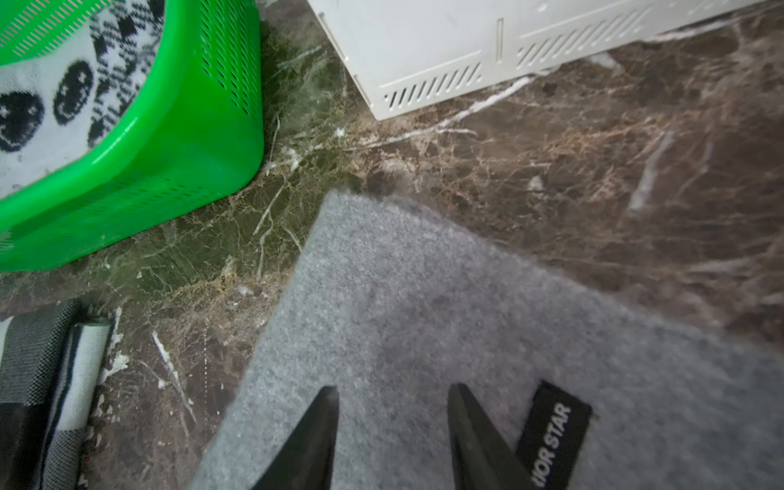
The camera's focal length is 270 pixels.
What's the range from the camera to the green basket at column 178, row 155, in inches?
6.4 inches.
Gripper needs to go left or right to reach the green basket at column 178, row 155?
Left.
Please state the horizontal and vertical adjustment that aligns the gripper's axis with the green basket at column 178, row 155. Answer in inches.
Left: 5.0 inches, then up: 2.4 inches.
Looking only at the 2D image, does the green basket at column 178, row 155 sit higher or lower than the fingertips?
Higher.
